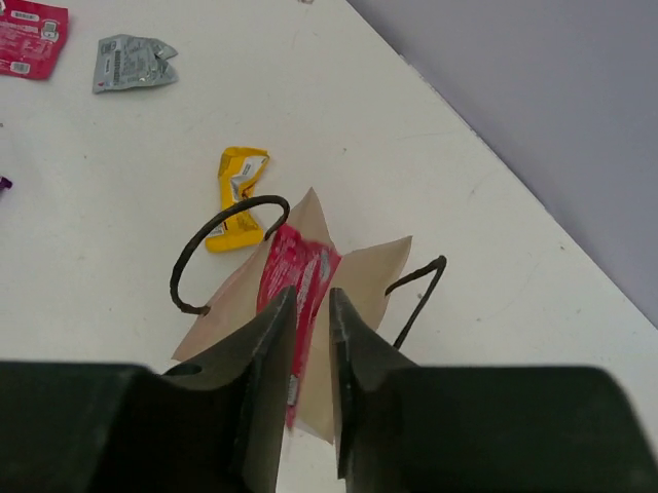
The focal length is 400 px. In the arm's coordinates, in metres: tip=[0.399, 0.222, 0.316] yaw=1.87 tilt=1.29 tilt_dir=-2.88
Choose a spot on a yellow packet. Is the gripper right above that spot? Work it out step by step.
Yellow packet: at (243, 164)
Spot straight below the gripper: (283, 376)
Offset right in the picture ≈ -0.059 m
Offset up in the picture ≈ 0.225 m
Picture right, in the arm's axes = (cos(yaw), sin(yaw)) = (cos(1.87), sin(1.87)) = (-0.295, 0.956)
Picture up, in the arm's axes = (-sin(yaw), cos(yaw)) = (-0.956, -0.295)
Move = offset right × picture right + offset up × picture up = -0.059 × (-0.295, 0.956) + 0.225 × (-0.956, -0.295) = (-0.198, -0.123) m
New position = tip + move = (0.399, 0.222) + (-0.198, -0.123) = (0.201, 0.099) m
Distance to move = √((-0.198)² + (-0.123)²) = 0.233 m
Lined up (within 0.02 m)? 0.233 ≥ 0.02, so no
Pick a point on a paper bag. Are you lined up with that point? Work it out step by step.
Paper bag: at (366, 271)
Spot straight below the gripper: (283, 376)
Offset right in the picture ≈ 0.039 m
Offset up in the picture ≈ 0.040 m
Picture right, in the arm's axes = (cos(yaw), sin(yaw)) = (cos(1.87), sin(1.87)) = (-0.295, 0.956)
Picture up, in the arm's axes = (-sin(yaw), cos(yaw)) = (-0.956, -0.295)
Move = offset right × picture right + offset up × picture up = 0.039 × (-0.295, 0.956) + 0.040 × (-0.956, -0.295) = (-0.050, 0.025) m
New position = tip + move = (0.399, 0.222) + (-0.050, 0.025) = (0.349, 0.247) m
Distance to move = √((-0.050)² + 0.025²) = 0.056 m
Lined up (within 0.02 m)? 0.056 ≥ 0.02, so no
